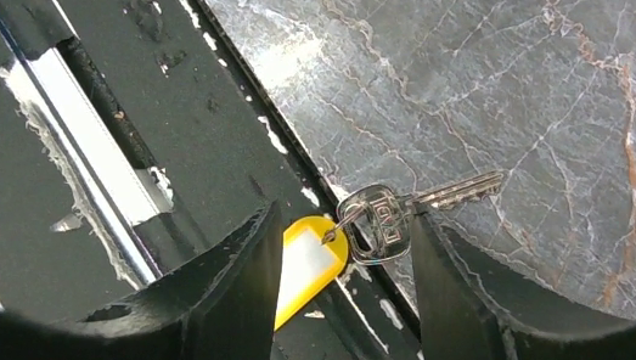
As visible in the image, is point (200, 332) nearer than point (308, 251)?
Yes

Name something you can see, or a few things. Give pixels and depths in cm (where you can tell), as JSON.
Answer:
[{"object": "yellow plastic tag", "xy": [307, 260], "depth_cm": 17.1}, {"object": "key", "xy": [410, 206]}]

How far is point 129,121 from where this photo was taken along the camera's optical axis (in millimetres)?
184

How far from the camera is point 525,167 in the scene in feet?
0.529

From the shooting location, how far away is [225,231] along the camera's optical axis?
17.9cm

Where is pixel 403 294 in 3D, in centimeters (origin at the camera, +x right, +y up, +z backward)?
(2.8, -3.8, -17.3)

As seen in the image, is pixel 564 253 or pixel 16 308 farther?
pixel 16 308

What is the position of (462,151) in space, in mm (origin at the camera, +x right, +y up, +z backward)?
(46, 9, -165)

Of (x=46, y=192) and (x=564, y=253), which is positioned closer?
(x=564, y=253)

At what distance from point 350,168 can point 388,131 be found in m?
0.017

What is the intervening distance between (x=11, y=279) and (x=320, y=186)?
0.113 metres

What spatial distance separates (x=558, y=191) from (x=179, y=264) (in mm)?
126

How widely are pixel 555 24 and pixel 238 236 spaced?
117mm

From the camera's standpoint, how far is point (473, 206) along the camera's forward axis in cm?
16.5

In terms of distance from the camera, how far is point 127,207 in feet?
0.602

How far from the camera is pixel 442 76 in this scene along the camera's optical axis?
0.540ft

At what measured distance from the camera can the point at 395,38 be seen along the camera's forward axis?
6.56 inches

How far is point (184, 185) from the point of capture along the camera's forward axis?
18.1 centimetres
